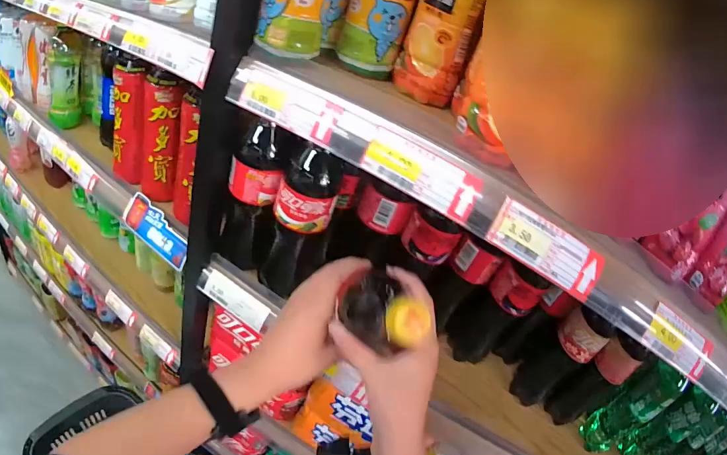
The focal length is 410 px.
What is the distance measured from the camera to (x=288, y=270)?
47.4cm

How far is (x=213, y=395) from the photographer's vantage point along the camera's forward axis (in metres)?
0.296

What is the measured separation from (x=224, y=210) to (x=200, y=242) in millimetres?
61

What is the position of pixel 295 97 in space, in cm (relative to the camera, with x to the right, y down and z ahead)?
(-5.6, -11.2, 33.3)

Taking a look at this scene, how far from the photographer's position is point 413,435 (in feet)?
1.001

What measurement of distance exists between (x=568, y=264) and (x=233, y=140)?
33.6cm

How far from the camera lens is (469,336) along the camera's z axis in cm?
49.6

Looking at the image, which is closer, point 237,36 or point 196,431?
point 196,431

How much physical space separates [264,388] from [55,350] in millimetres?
1496

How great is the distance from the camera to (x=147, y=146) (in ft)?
1.634

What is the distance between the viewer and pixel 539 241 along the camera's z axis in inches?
11.66

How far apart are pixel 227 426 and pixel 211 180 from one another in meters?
0.254

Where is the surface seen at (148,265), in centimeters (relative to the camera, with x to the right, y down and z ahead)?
(-44.3, 8.5, 76.2)

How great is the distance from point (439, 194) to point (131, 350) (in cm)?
94.0

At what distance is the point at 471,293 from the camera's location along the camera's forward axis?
480 millimetres

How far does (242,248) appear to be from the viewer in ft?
1.588

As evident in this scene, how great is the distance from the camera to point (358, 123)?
1.069 feet

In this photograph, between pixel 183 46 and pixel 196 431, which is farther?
pixel 183 46

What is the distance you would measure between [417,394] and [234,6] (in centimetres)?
36.1

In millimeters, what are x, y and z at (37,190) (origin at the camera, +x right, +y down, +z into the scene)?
(-892, -94, 861)
